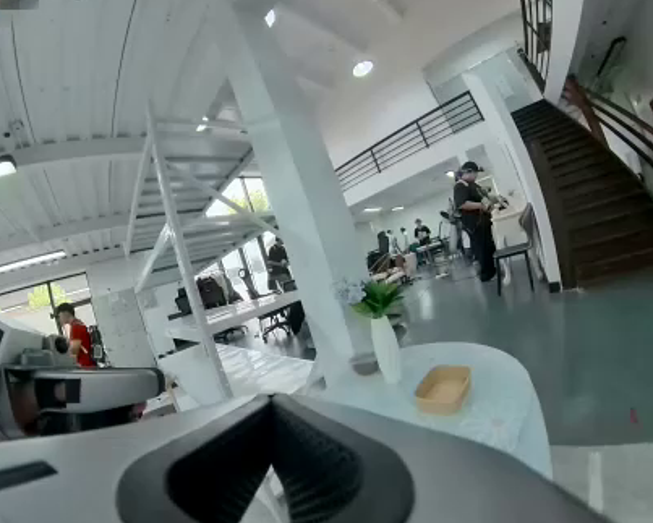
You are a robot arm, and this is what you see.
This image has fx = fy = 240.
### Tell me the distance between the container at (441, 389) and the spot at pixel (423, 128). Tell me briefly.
Estimated: 19.5 ft.

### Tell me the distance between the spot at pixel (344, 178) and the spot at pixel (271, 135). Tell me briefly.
Estimated: 19.3 ft.

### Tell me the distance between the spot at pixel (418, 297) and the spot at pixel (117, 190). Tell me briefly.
Estimated: 13.9 ft.

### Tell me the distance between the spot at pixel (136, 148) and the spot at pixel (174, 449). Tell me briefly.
Estimated: 8.7 ft.

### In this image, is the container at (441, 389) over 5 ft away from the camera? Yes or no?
No.

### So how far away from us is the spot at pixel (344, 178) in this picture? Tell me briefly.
Looks like 21.4 ft.

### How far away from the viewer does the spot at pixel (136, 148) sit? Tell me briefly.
5.7 ft, roughly.

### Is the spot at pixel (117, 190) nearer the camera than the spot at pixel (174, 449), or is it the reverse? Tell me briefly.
Closer: the spot at pixel (174, 449)

